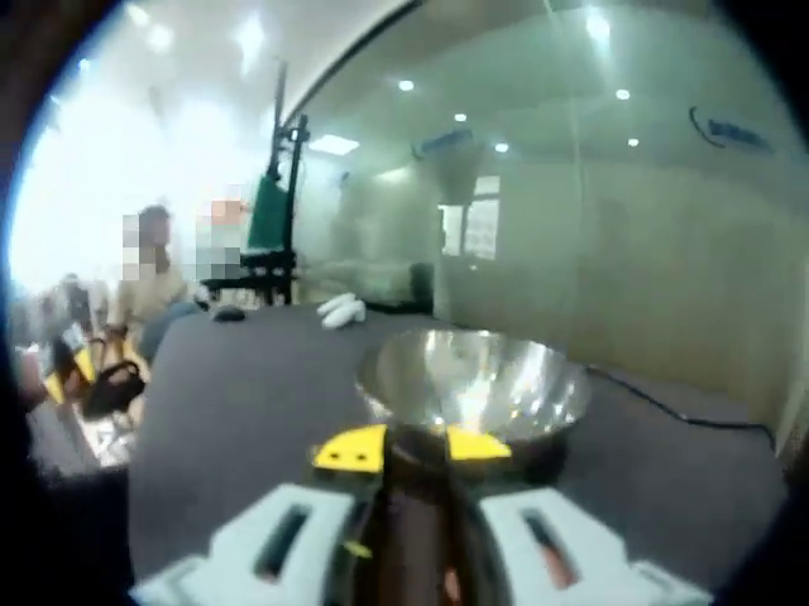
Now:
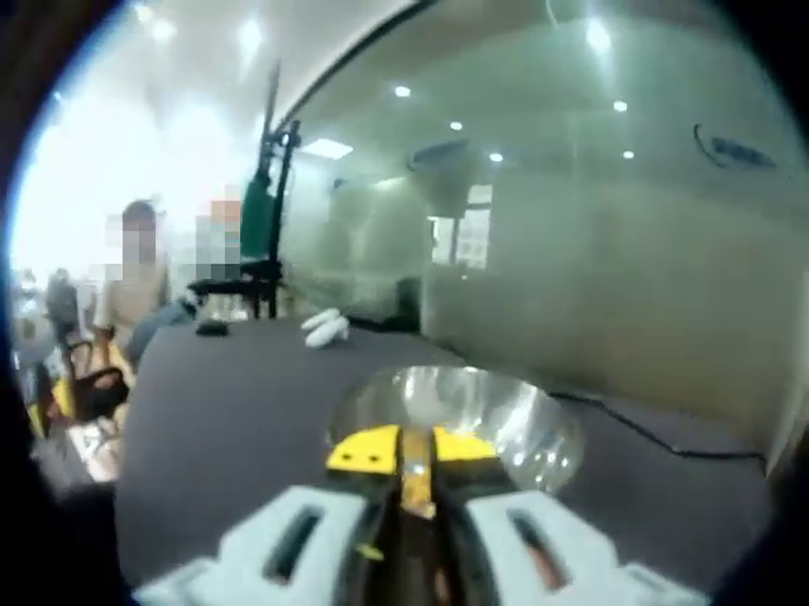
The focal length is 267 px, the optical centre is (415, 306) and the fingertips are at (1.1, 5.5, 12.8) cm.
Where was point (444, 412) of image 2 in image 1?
[461, 369]
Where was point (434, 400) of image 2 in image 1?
[451, 359]
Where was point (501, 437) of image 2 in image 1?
[515, 390]
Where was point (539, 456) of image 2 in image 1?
[548, 407]
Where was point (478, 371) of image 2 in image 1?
[492, 335]
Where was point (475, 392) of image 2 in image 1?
[489, 354]
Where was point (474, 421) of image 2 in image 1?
[489, 377]
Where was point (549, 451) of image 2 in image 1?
[557, 403]
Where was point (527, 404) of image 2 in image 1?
[538, 363]
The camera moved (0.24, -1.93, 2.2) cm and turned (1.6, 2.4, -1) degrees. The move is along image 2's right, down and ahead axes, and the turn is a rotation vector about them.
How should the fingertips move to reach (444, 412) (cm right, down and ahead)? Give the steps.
Same point in image 1: (461, 369)
Lens distortion: too large to triangulate
Depth by eye ≈ 24.8 cm
Right of the camera ≈ 2.9 cm
Down from the camera ≈ 10.5 cm
Offset = (right, down, depth) − fingertips = (2.9, 10.5, 24.8) − (1.1, 5.5, 12.8) = (1.8, 5.0, 12.0) cm
Between the fingers? no
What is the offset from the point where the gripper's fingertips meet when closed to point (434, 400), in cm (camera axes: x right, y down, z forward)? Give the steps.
Same point in image 1: (451, 359)
Lens distortion: too large to triangulate
Depth by eye ≈ 25.5 cm
Right of the camera ≈ 1.9 cm
Down from the camera ≈ 9.5 cm
Offset = (right, down, depth) − fingertips = (1.9, 9.5, 25.5) − (1.1, 5.5, 12.8) = (0.8, 4.0, 12.7) cm
Between the fingers? no
